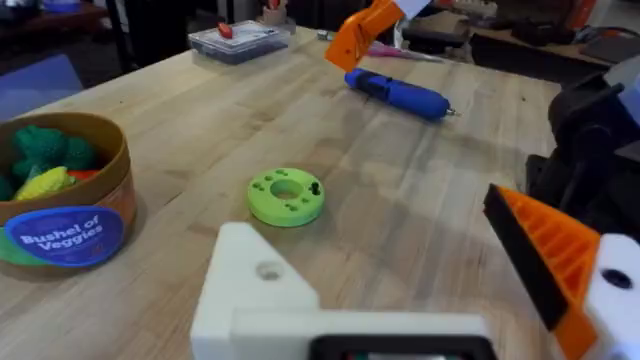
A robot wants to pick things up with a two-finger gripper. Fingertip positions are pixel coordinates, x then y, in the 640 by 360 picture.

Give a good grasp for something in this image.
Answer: [[262, 227], [325, 195]]

